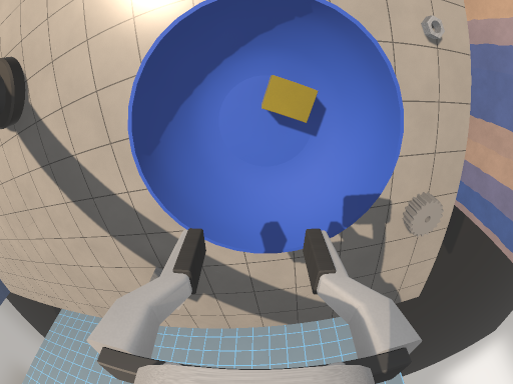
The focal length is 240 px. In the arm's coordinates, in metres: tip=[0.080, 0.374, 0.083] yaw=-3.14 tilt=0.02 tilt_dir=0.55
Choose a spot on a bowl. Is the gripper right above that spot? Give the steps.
Bowl: pixel (254, 150)
Spot straight below the gripper: (256, 162)
Gap right in the image: about -0.002 m
Gap up in the image: about 0.010 m
Image right, in the arm's axes = (cos(yaw), sin(yaw)) = (cos(-3.14), sin(-3.14)) = (-1.000, -0.002)
Image up, in the arm's axes = (-sin(yaw), cos(yaw)) = (0.002, -1.000)
Move = gap right * image right + gap up * image up = -0.002 * (-1.000, -0.002) + 0.010 * (0.002, -1.000) = (0.002, -0.010) m
Target = tip + move = (0.080, 0.374) + (0.002, -0.010) = (0.082, 0.364) m
Length of the move = sqrt(0.002^2 + (-0.010)^2) = 0.010 m
Lined up (within 0.02 m)? 0.010 < 0.02, so yes
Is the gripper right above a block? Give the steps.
Block: pixel (289, 98)
Spot straight below the gripper: (256, 162)
Gap right in the image: about 0.021 m
Gap up in the image: about 0.056 m
Image right, in the arm's axes = (cos(yaw), sin(yaw)) = (cos(-3.14), sin(-3.14)) = (-1.000, -0.002)
Image up, in the arm's axes = (-sin(yaw), cos(yaw)) = (0.002, -1.000)
Move = gap right * image right + gap up * image up = 0.021 * (-1.000, -0.002) + 0.056 * (0.002, -1.000) = (-0.021, -0.056) m
Target = tip + move = (0.080, 0.374) + (-0.021, -0.056) = (0.059, 0.318) m
Length of the move = sqrt((-0.021)^2 + (-0.056)^2) = 0.060 m
Lined up (within 0.02 m)? 0.060 >= 0.02, so no
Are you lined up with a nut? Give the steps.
Nut: pixel (436, 25)
Spot straight below the gripper: (256, 162)
Gap right in the image: about 0.160 m
Gap up in the image: about 0.143 m
Image right, in the arm's axes = (cos(yaw), sin(yaw)) = (cos(-3.14), sin(-3.14)) = (-1.000, -0.002)
Image up, in the arm's axes = (-sin(yaw), cos(yaw)) = (0.002, -1.000)
Move = gap right * image right + gap up * image up = 0.160 * (-1.000, -0.002) + 0.143 * (0.002, -1.000) = (-0.160, -0.143) m
Target = tip + move = (0.080, 0.374) + (-0.160, -0.143) = (-0.080, 0.231) m
Length of the move = sqrt((-0.160)^2 + (-0.143)^2) = 0.215 m
Lined up (within 0.02 m)? 0.215 >= 0.02, so no
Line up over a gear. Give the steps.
Gear: pixel (423, 214)
Spot straight below the gripper: (256, 162)
Gap right in the image: about 0.174 m
Gap up in the image: about -0.045 m
Image right, in the arm's axes = (cos(yaw), sin(yaw)) = (cos(-3.14), sin(-3.14)) = (-1.000, -0.002)
Image up, in the arm's axes = (-sin(yaw), cos(yaw)) = (0.002, -1.000)
Move = gap right * image right + gap up * image up = 0.174 * (-1.000, -0.002) + (-0.045) * (0.002, -1.000) = (-0.174, 0.045) m
Target = tip + move = (0.080, 0.374) + (-0.174, 0.045) = (-0.094, 0.419) m
Length of the move = sqrt((-0.174)^2 + 0.045^2) = 0.180 m
Lined up to begin with (within 0.02 m)? 0.180 >= 0.02, so no
